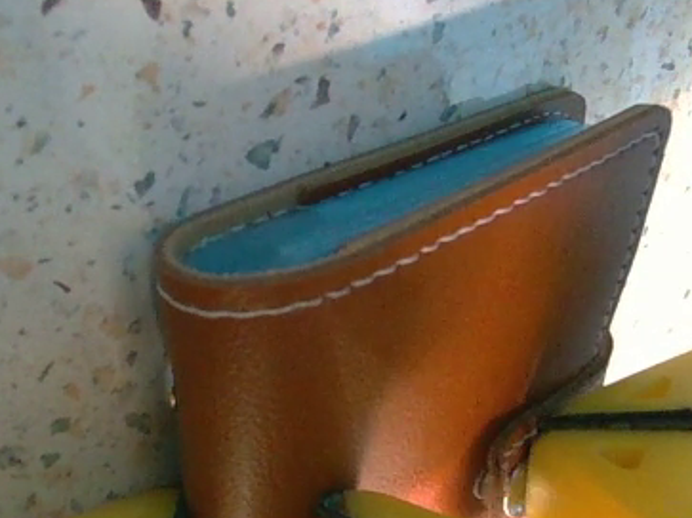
the card holder @ 405,317 range from camera - 3.2 in
the surface at 481,2 range from camera - 3.8 in
the surface at 471,381 range from camera - 3.8 in
the surface at 25,488 range from camera - 2.9 in
the surface at 239,160 range from camera - 3.1 in
the surface at 326,330 range from camera - 2.8 in
